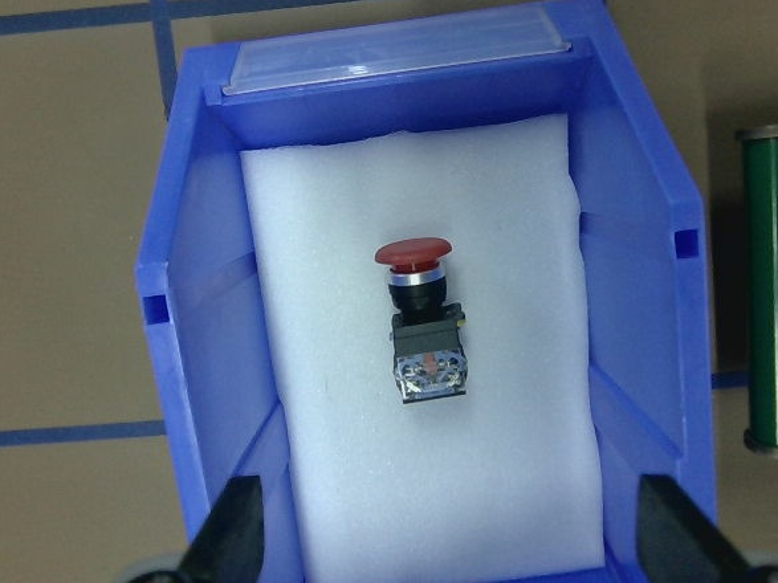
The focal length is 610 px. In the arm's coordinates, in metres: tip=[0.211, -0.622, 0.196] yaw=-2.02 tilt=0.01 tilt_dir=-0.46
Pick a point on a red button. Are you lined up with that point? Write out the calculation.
Red button: at (411, 255)
Where the gripper would land: (435, 353)
Error right in the image ≈ -0.011 m
Error up in the image ≈ 0.050 m
Image right, in the arm's axes = (cos(yaw), sin(yaw)) = (cos(-2.02), sin(-2.02)) = (-0.434, -0.901)
Image up, in the arm's axes = (-sin(yaw), cos(yaw)) = (0.901, -0.434)
Move = error right × image right + error up × image up = -0.011 × (-0.434, -0.901) + 0.050 × (0.901, -0.434) = (0.050, -0.012) m
Goal = tip + move = (0.211, -0.622) + (0.050, -0.012) = (0.261, -0.634) m
Length of the move = √(0.050² + (-0.012)²) = 0.051 m
Lined up (within 0.02 m)? 0.051 ≥ 0.02, so no
